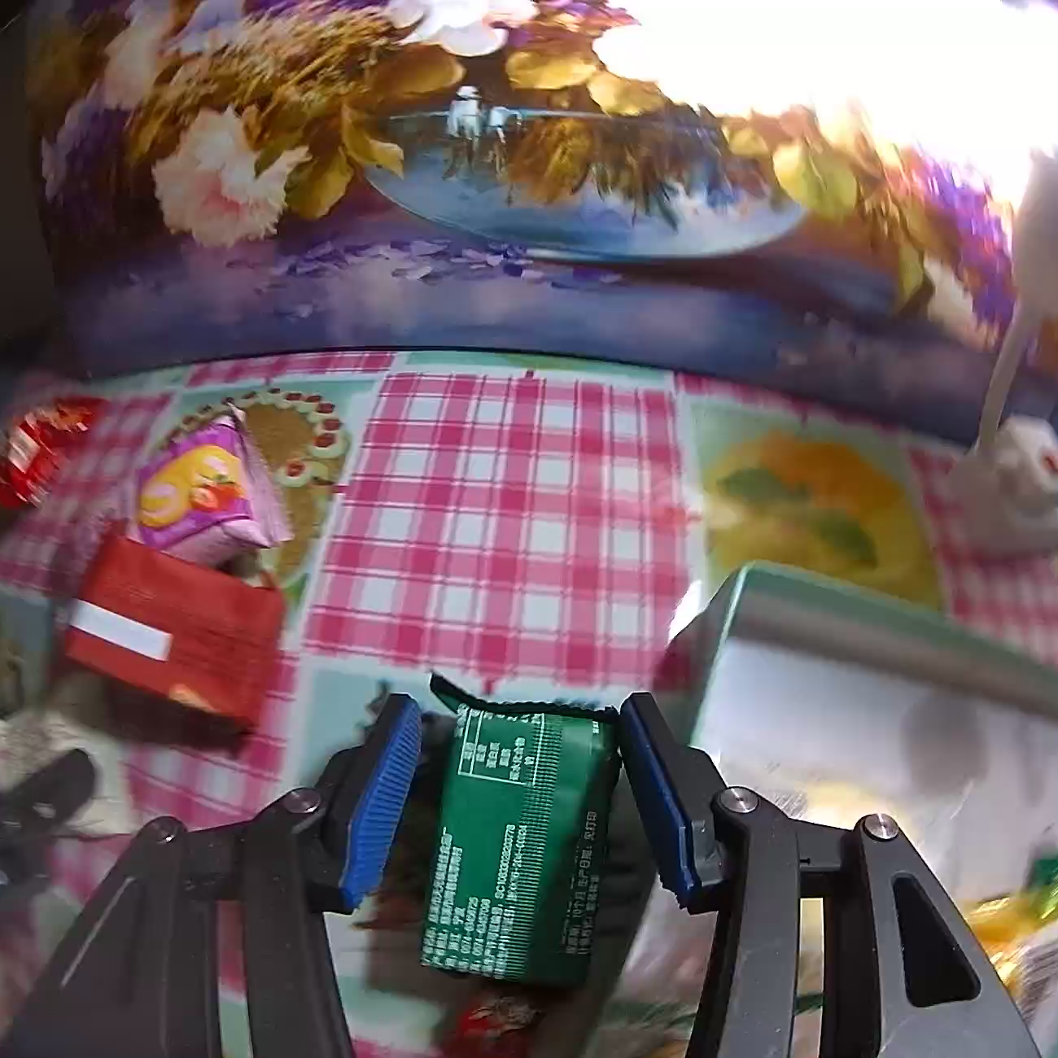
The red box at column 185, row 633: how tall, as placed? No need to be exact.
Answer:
Its top is 50 mm up.
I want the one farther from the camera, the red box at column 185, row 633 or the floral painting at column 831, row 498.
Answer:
The floral painting is the farther one.
